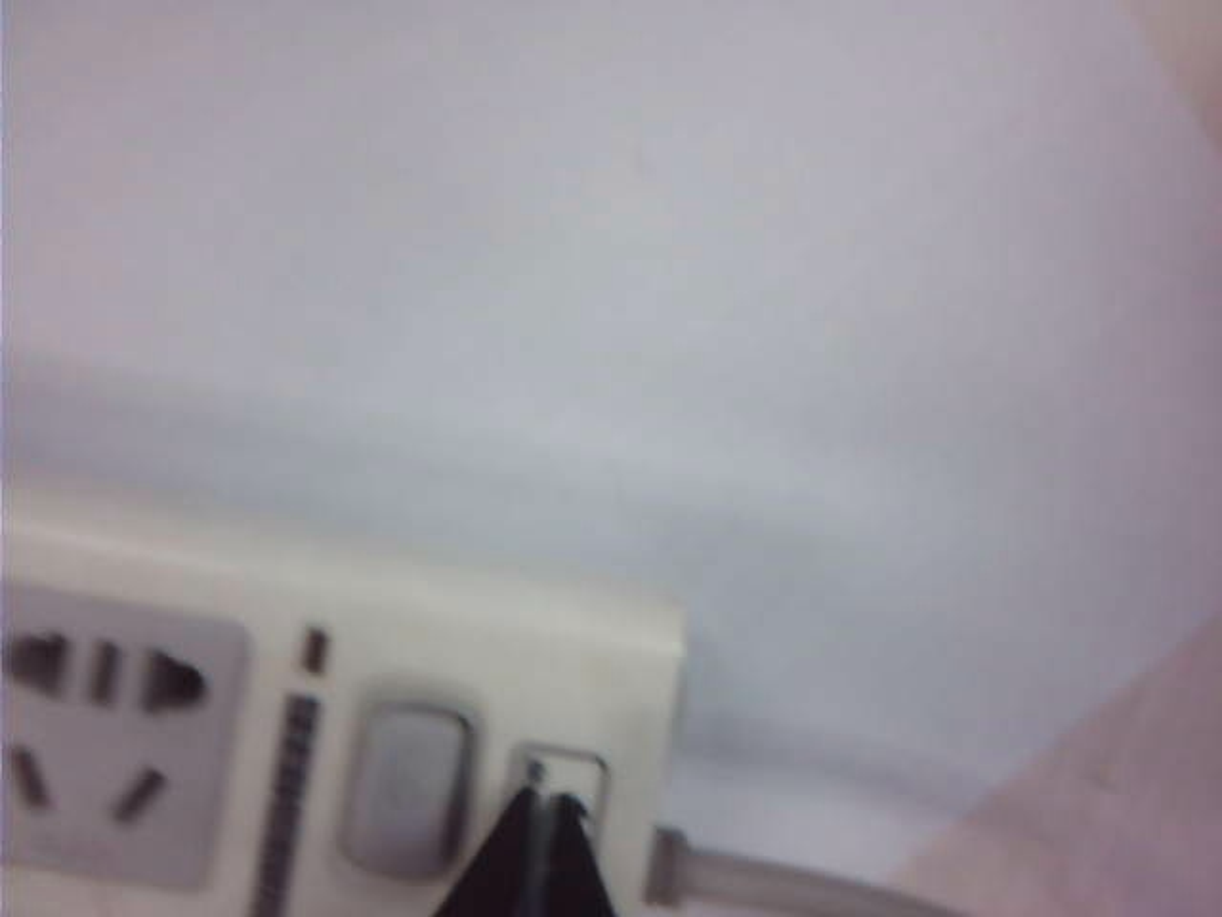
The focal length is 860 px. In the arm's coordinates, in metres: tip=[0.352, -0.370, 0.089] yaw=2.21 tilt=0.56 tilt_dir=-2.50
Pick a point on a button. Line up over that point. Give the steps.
Button: pixel (409, 782)
Spot straight below the gripper: (555, 759)
Error right in the image ≈ -0.018 m
Error up in the image ≈ -0.003 m
Image right, in the arm's axes = (cos(yaw), sin(yaw)) = (cos(2.21), sin(2.21)) = (-0.597, 0.803)
Image up, in the arm's axes = (-sin(yaw), cos(yaw)) = (-0.803, -0.597)
Move = error right × image right + error up × image up = -0.018 × (-0.597, 0.803) + (-0.003) × (-0.803, -0.597) = (0.013, -0.013) m
Goal = tip + move = (0.352, -0.370) + (0.013, -0.013) = (0.365, -0.383) m
Length of the move = √(0.013² + (-0.013)²) = 0.018 m
Lined up already (within 0.02 m)? 0.018 < 0.02, so yes
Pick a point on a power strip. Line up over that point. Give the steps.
Power strip: pixel (264, 725)
Spot straight below the gripper: (555, 759)
Error right in the image ≈ -0.036 m
Error up in the image ≈ 0.005 m
Image right, in the arm's axes = (cos(yaw), sin(yaw)) = (cos(2.21), sin(2.21)) = (-0.597, 0.803)
Image up, in the arm's axes = (-sin(yaw), cos(yaw)) = (-0.803, -0.597)
Move = error right × image right + error up × image up = -0.036 × (-0.597, 0.803) + 0.005 × (-0.803, -0.597) = (0.017, -0.032) m
Goal = tip + move = (0.352, -0.370) + (0.017, -0.032) = (0.369, -0.402) m
Length of the move = √(0.017² + (-0.032)²) = 0.036 m
Lined up already (within 0.02 m)? 0.036 ≥ 0.02, so no
